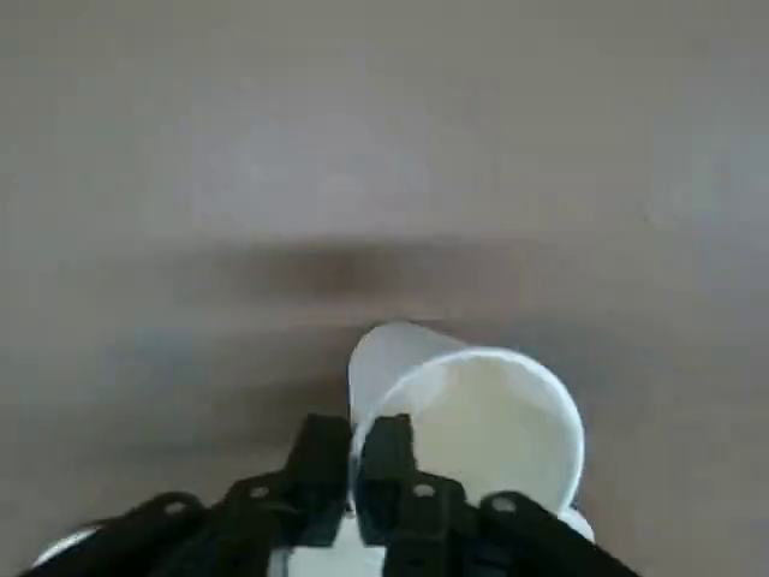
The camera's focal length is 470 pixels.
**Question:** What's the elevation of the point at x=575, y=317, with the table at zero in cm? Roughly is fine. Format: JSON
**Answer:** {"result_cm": 0}

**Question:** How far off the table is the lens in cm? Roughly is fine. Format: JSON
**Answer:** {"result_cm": 24}

